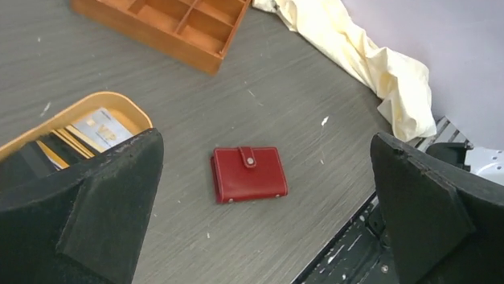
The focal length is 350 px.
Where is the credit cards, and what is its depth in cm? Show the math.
Position in the image: (96, 128)
Opposite edges: (87, 145), (114, 117)
Size in pixels = √((114 - 87)² + (145 - 117)²) = 39 px
Actual size ≈ 4.9 cm
Distance = focal length · actual size / size in pixels = 350 · 4.9 / 39 = 44.0 cm
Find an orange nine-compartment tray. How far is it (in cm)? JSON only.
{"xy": [148, 31], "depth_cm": 56.1}
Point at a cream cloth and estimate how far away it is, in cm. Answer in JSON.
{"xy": [333, 26], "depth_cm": 77.1}
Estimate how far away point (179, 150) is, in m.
0.492
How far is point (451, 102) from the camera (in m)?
0.816
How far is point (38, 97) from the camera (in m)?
0.452
